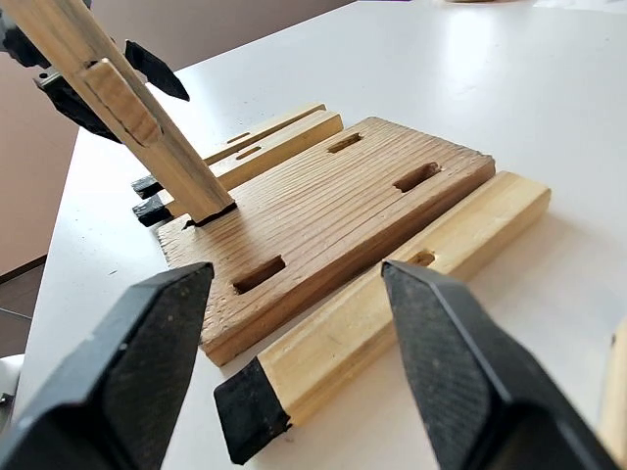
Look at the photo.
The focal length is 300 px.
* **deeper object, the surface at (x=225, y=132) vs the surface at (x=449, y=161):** the surface at (x=225, y=132)
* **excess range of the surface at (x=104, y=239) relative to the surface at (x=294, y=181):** 5.9 centimetres
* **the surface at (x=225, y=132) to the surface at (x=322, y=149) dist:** 20.3 centimetres
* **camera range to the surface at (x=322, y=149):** 26.3 centimetres
